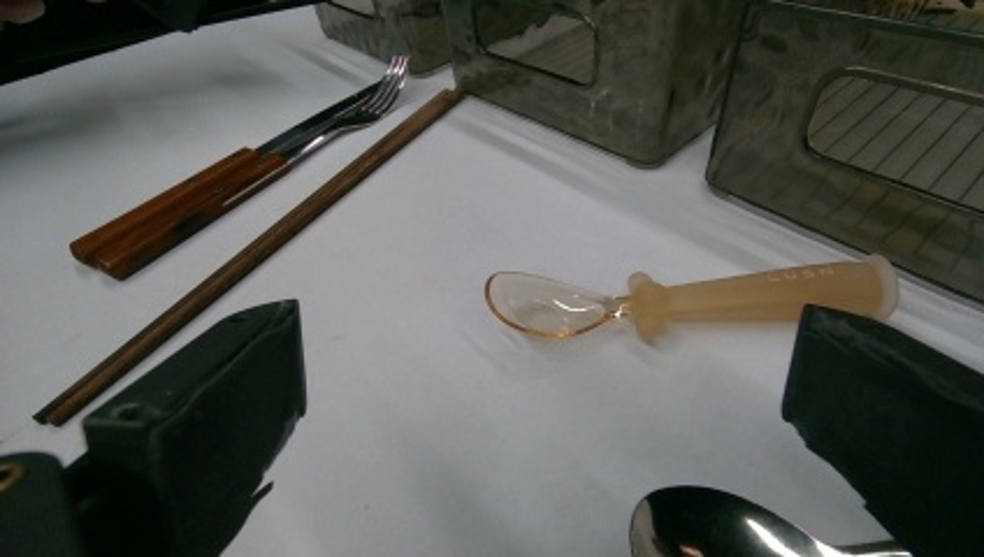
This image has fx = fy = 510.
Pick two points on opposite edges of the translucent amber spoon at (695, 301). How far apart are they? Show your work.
Physical size ≈ 12.8 cm
Edges: (493, 311), (897, 293)
Size in pixels = √((897 - 493)² + (311 - 293)²) = 404 px
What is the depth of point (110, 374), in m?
0.184
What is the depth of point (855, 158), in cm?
21.8
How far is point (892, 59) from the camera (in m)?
0.144
